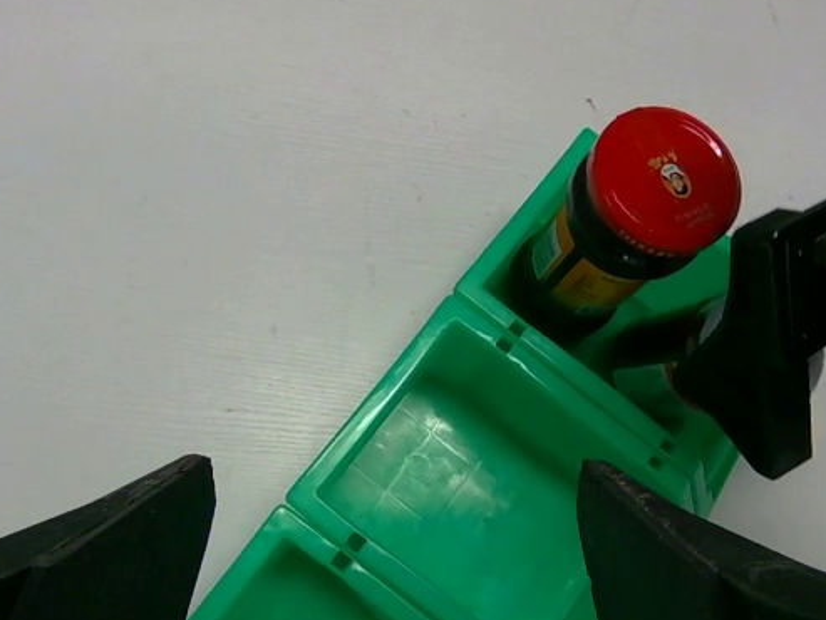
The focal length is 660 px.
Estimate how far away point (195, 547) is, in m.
0.139
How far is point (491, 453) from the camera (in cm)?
36.7
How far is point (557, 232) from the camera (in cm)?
31.0
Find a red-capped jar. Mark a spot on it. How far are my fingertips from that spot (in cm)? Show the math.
Where the fingertips would meet: pixel (392, 471), depth ≈ 14.9 cm
Red-capped jar: pixel (654, 196), depth ≈ 26.4 cm
Forward = object depth - fingertip depth = 26.4 - 14.9 = 11.5 cm
Right of the fingertips ≈ 10.1 cm
Down from the fingertips ≈ -9.7 cm
Straight-line distance = √(forward² + right² + down²) = √(11.5² + 10.1² + (-9.7)²) = 18.1 cm
